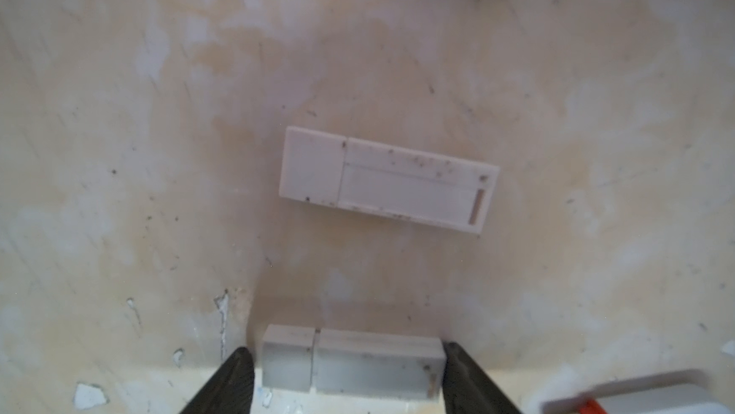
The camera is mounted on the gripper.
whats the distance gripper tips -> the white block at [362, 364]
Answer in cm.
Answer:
About 0.9 centimetres.
